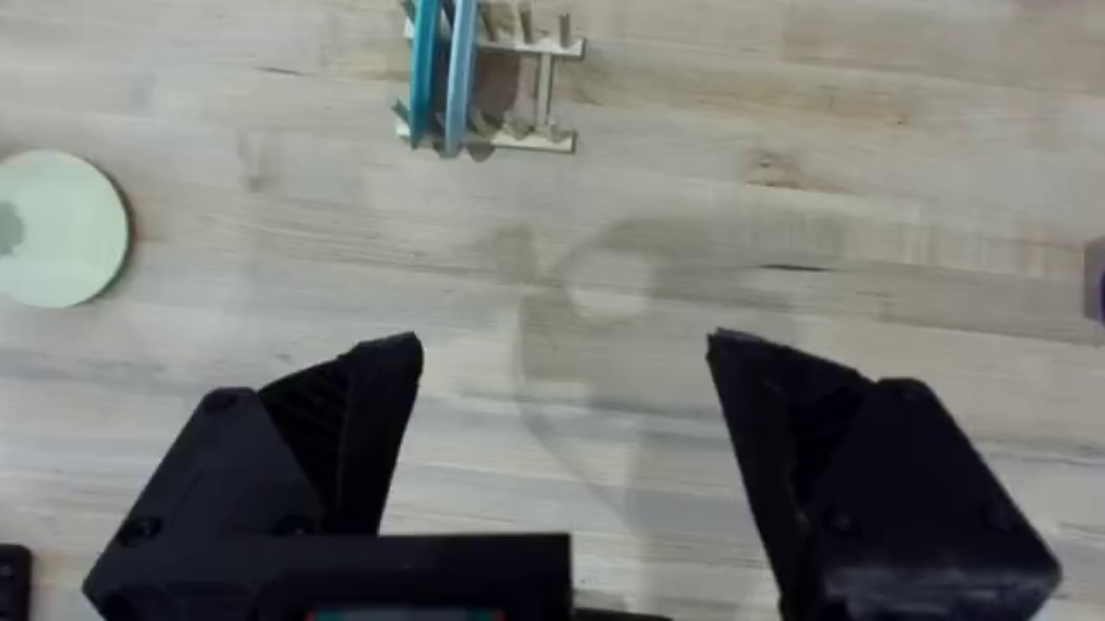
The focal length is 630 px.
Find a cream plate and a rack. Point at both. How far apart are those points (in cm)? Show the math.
Cream plate: pixel (63, 228), depth ≈ 47.0 cm
Rack: pixel (525, 78), depth ≈ 46.3 cm
Difference in the image plane ≈ 36.2 cm
Depth difference = 47.0 - 46.3 = 0.7 cm
Straight-line distance = sqrt(difference in the image plane^2 + depth difference^2) = sqrt(36.2^2 + 0.7^2) = 36.2 cm
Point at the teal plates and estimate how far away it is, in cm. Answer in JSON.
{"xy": [422, 73], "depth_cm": 36.6}
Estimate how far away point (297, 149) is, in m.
0.47
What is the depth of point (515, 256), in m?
0.47
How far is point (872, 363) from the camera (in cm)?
47.4
